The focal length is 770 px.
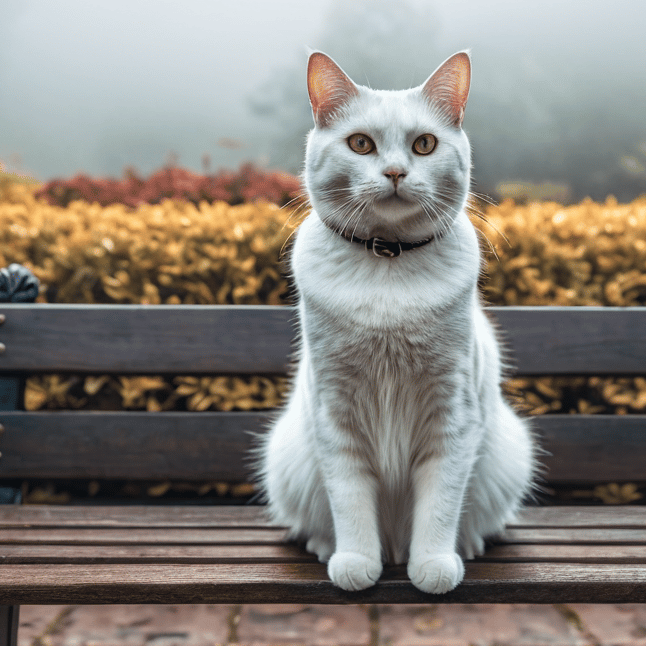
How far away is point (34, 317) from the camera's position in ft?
7.19

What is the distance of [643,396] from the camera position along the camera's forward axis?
2.88 metres

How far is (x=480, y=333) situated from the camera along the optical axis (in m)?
1.67

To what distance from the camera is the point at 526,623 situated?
2.59 metres

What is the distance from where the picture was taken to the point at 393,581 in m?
1.47

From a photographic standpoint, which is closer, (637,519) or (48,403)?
(637,519)

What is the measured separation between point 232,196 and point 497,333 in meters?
3.18

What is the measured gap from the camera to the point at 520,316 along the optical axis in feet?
7.16

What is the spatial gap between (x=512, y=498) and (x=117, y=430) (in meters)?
1.12

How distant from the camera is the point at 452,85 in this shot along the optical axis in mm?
1490

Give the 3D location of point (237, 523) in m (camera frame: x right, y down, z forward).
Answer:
(-0.20, 0.48, 1.84)

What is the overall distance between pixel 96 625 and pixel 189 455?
902 mm

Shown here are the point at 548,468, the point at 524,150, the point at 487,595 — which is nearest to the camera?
the point at 487,595

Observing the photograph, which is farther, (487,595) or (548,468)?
(548,468)

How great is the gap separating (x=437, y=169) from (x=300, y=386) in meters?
0.61

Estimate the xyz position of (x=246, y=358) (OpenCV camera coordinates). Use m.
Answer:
(-0.22, 0.10, 2.23)

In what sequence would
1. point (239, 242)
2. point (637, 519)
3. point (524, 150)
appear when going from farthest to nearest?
point (524, 150), point (239, 242), point (637, 519)

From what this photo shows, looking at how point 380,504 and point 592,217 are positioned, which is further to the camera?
point 592,217

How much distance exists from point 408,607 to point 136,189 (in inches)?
159

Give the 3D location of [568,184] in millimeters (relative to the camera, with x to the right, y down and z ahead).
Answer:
(3113, -1756, 9632)

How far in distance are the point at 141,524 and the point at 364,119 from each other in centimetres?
105

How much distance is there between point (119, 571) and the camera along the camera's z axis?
4.96 ft

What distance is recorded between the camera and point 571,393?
297cm
